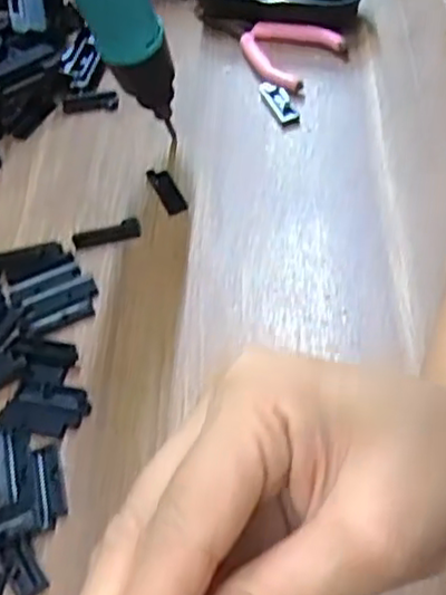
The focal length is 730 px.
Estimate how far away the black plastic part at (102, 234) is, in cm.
37.7
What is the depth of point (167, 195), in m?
0.39
